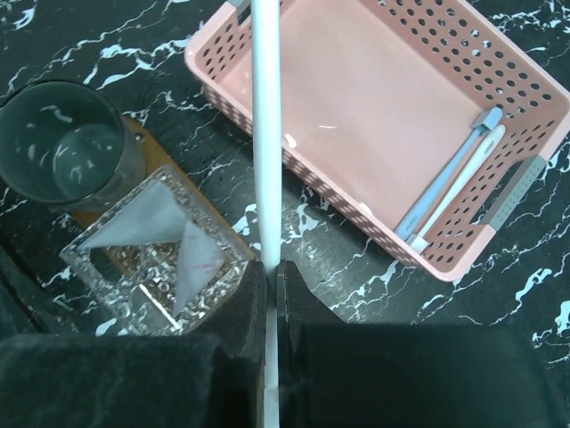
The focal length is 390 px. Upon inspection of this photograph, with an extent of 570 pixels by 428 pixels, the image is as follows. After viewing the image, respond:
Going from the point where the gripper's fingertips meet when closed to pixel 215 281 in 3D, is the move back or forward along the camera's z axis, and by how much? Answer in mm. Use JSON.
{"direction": "forward", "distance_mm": 126}

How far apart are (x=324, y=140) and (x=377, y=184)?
71mm

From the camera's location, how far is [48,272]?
361 mm

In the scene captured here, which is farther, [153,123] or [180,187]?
[153,123]

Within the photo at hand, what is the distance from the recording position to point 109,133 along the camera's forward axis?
1.122 feet

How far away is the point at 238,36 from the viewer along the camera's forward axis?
354 millimetres

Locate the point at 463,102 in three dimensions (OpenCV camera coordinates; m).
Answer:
(0.194, -0.120, 0.421)

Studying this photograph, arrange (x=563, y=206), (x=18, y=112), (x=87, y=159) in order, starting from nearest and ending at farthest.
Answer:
(x=18, y=112), (x=87, y=159), (x=563, y=206)

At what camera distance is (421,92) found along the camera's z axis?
0.417 m

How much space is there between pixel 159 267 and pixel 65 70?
0.244 m

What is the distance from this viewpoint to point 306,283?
39.0 cm

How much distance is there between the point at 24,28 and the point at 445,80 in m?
0.437

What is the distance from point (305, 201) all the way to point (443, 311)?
0.185 meters

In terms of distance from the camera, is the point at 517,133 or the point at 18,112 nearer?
the point at 18,112

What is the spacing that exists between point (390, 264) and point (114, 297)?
0.265 metres

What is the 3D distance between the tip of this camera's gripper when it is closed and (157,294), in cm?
15.3

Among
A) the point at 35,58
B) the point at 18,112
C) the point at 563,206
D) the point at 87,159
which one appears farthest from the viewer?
the point at 563,206

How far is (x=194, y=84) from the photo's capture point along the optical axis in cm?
39.2

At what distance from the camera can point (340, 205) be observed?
1.200 ft

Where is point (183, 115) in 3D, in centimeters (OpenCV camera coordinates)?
(-10.2, -9.9, 38.8)

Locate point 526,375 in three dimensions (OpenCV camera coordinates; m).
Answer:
(0.019, 0.013, 0.031)

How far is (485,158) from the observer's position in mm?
413

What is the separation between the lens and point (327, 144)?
0.400 metres

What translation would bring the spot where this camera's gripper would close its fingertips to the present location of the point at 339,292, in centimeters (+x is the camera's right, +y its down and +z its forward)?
(6.6, 6.0, 24.4)

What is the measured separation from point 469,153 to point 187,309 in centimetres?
33.2

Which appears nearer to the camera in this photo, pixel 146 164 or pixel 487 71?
pixel 146 164

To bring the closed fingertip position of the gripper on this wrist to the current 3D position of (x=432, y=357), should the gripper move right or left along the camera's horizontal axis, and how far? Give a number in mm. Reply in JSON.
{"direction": "right", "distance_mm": 22}
